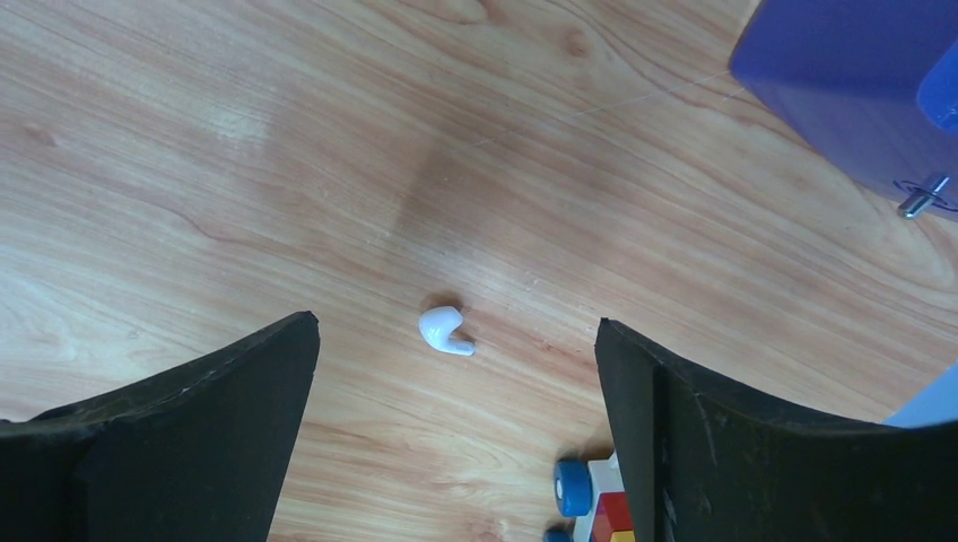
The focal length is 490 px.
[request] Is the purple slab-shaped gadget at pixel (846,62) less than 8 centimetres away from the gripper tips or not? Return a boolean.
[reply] false
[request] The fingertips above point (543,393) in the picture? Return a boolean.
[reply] true
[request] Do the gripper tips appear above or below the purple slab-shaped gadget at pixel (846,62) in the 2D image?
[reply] below
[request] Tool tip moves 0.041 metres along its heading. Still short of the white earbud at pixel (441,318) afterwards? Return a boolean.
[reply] false
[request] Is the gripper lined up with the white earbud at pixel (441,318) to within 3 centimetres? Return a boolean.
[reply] false
